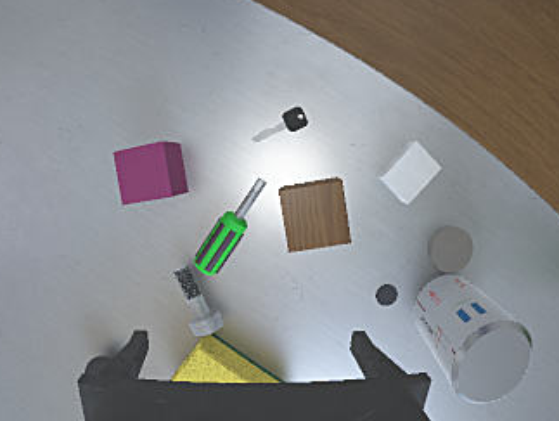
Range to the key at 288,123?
34.2 cm
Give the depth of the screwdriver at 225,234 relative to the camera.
33.6 cm
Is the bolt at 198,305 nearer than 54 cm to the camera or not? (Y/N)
Y
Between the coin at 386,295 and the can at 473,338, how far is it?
12.4 cm
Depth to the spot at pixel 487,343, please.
23.3 cm
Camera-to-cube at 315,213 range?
30.4 cm
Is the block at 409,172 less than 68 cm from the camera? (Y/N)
Y
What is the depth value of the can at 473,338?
23.5 cm
